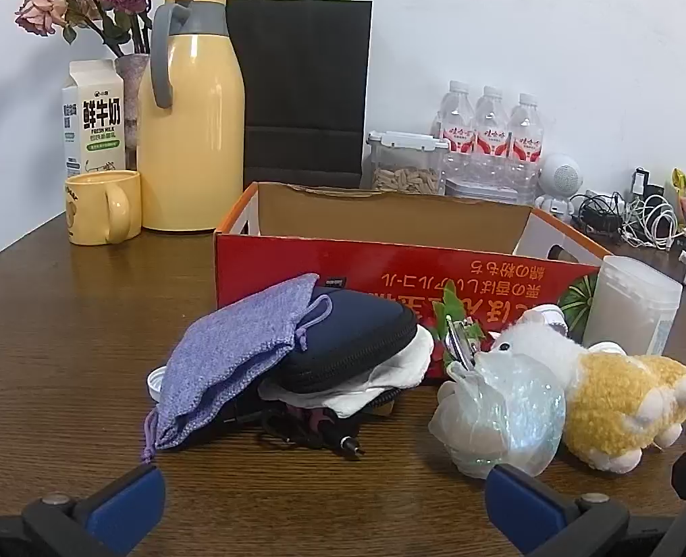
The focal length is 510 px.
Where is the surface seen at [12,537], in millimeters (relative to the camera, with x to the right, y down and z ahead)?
(-63, 47, 70)

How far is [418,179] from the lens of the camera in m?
0.72

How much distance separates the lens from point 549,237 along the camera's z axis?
51.3 centimetres

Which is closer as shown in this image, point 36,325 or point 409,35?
point 36,325

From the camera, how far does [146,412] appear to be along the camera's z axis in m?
0.26

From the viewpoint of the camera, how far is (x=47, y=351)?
309 mm

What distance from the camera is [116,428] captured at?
241 millimetres

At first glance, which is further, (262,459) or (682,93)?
(682,93)

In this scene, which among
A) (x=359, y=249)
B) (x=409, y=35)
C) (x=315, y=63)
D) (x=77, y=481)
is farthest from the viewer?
(x=409, y=35)

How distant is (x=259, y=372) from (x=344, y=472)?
66mm

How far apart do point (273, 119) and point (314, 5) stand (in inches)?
7.20

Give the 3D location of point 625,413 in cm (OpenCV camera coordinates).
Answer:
(14.1, 6.2, 21.5)

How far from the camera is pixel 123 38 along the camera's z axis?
0.63 meters

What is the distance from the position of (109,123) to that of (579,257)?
2.001 ft

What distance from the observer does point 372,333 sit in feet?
0.75

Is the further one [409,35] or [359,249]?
[409,35]

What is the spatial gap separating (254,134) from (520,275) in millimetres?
486

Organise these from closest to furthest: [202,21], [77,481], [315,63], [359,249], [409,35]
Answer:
1. [77,481]
2. [359,249]
3. [202,21]
4. [315,63]
5. [409,35]

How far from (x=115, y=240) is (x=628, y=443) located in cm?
51.6

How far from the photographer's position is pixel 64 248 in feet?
1.75

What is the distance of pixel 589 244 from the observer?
0.43 metres

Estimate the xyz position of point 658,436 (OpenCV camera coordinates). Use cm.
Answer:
(18.5, 8.5, 24.1)

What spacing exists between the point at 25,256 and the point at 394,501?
0.50 m
